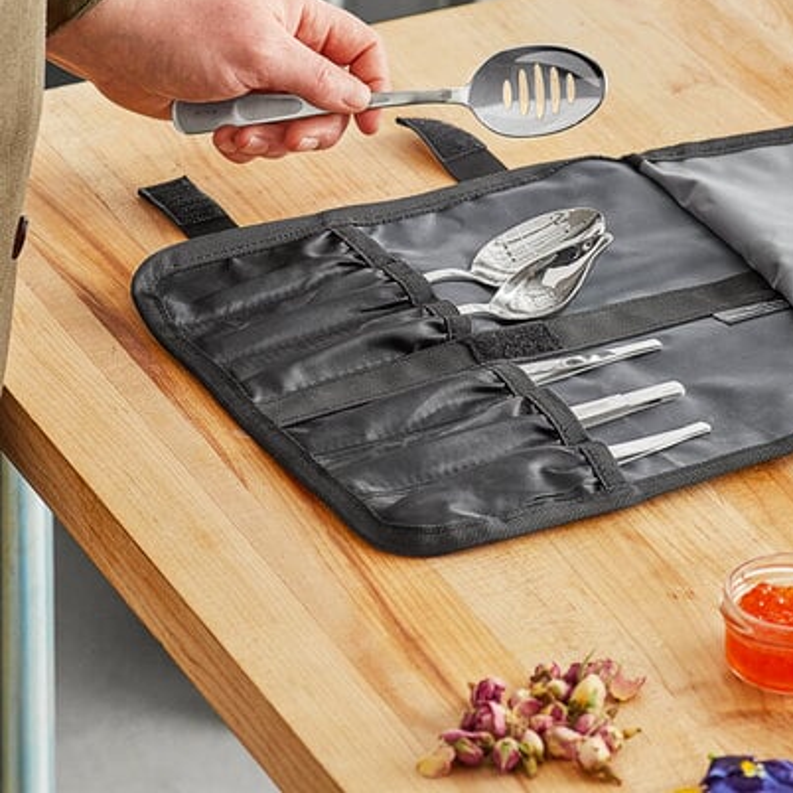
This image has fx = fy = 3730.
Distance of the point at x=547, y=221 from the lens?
1.79 meters
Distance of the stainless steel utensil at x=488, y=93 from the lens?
1.84 meters
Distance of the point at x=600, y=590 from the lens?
1.57 meters
